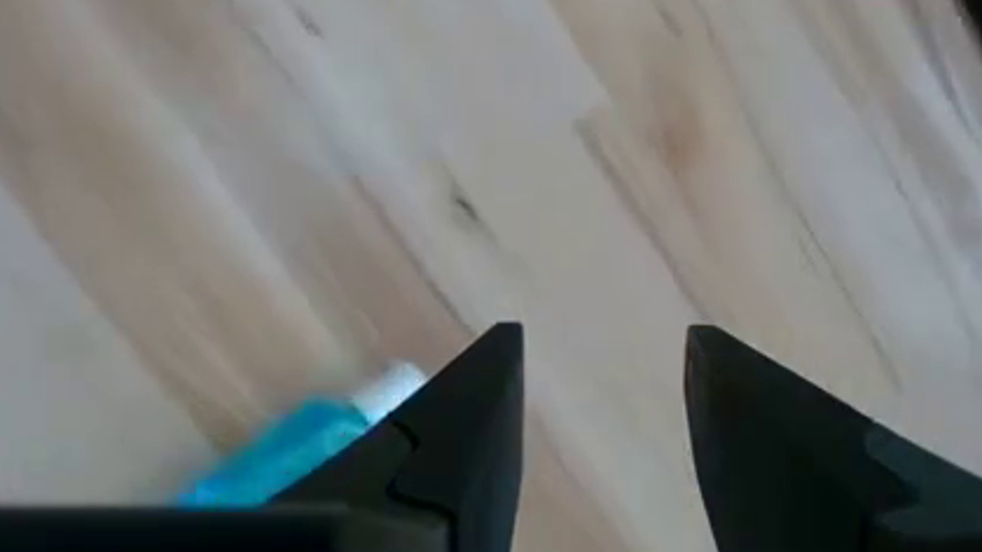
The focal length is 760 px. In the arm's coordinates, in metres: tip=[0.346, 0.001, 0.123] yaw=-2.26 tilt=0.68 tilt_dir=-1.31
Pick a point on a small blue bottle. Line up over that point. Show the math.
Small blue bottle: at (312, 433)
Going straight down, the gripper lands at: (373, 357)
Error right in the image ~ -0.020 m
Error up in the image ~ -0.020 m
Image right, in the arm's axes = (cos(yaw), sin(yaw)) = (cos(-2.26), sin(-2.26)) = (-0.636, -0.772)
Image up, in the arm's axes = (-sin(yaw), cos(yaw)) = (0.772, -0.636)
Move = error right * image right + error up * image up = -0.020 * (-0.636, -0.772) + (-0.020) * (0.772, -0.636) = (-0.003, 0.028) m
Target = tip + move = (0.346, 0.001) + (-0.003, 0.028) = (0.343, 0.029) m
Distance to move = sqrt((-0.003)**2 + 0.028**2) = 0.028 m
Lined up before moving (within 0.02 m)? 0.028 >= 0.02, so no
